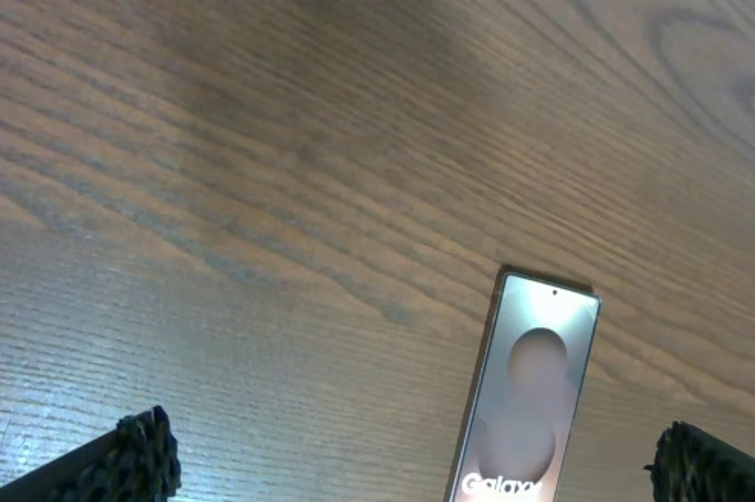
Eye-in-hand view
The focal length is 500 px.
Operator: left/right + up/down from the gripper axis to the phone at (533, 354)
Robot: 0.073 meters to the right, 0.108 meters down
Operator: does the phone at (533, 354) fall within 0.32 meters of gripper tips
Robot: yes
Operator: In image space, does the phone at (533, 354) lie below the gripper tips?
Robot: no
